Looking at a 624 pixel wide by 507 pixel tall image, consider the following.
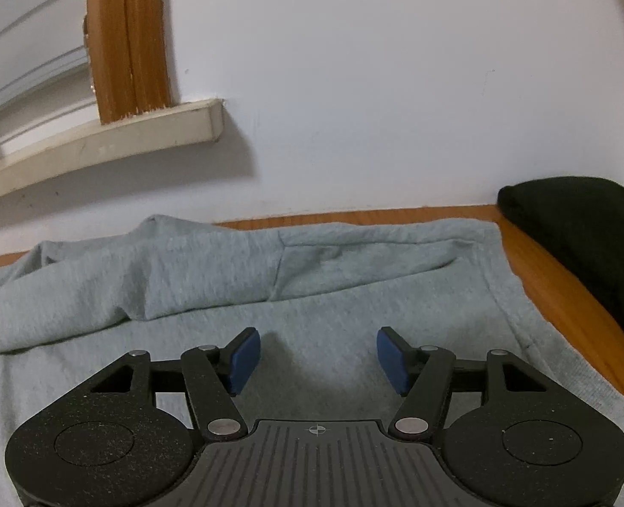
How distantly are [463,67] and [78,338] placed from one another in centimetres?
35.5

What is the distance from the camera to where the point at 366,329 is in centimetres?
15.6

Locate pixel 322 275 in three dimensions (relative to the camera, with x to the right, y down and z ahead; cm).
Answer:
(0.7, 1.4, 19.8)

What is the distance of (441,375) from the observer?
75 mm

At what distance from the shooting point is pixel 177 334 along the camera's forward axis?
0.172 m

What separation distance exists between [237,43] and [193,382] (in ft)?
0.764

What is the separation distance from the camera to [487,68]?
0.211 meters

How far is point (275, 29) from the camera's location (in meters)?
0.198

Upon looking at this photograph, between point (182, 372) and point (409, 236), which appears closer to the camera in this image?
point (182, 372)

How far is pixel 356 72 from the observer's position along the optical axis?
0.219 meters

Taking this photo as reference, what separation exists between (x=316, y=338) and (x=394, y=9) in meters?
0.242

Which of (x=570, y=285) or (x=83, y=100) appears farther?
(x=83, y=100)

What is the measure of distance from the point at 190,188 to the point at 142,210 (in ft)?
0.179

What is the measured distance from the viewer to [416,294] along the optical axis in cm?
18.6

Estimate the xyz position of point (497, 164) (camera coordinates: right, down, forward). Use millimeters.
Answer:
(172, -85, 256)

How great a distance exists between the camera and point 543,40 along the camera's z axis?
18.8cm

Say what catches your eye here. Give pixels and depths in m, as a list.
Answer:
- black folded garment [590,236]: 0.197 m

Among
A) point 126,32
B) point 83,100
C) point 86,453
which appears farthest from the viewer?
point 83,100
